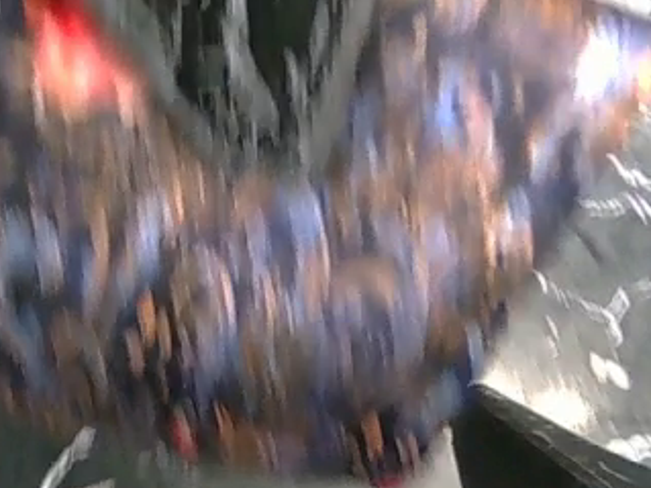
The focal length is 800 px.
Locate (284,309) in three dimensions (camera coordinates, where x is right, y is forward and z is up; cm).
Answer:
(-0.5, 8.8, -0.7)

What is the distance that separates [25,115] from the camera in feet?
0.27

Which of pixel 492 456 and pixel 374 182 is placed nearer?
pixel 374 182

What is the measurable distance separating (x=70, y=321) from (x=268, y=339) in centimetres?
2.3

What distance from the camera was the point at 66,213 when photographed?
0.282ft

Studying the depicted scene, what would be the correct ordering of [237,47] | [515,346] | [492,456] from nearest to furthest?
[237,47] → [492,456] → [515,346]

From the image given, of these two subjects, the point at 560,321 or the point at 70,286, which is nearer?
the point at 70,286

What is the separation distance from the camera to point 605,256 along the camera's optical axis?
0.17 meters

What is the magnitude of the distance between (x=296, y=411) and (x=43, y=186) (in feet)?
0.13

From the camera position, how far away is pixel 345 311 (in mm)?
88

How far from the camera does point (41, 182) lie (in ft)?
0.28

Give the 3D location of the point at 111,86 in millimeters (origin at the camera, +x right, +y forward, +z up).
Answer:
(-23, 84, 17)

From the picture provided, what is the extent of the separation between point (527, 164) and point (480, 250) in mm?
10

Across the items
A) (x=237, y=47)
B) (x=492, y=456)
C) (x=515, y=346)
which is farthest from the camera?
(x=515, y=346)

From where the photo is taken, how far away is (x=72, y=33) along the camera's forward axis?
0.08 metres

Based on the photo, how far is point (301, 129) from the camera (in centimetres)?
8.3

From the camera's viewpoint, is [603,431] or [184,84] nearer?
[184,84]

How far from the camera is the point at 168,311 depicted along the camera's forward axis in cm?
9.0

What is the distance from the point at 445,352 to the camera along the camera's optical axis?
95 mm

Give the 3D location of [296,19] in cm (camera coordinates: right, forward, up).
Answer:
(-0.3, 7.7, 2.1)

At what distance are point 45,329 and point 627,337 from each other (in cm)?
13.0

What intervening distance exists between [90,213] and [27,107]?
0.52 inches

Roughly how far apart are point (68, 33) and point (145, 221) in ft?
0.07
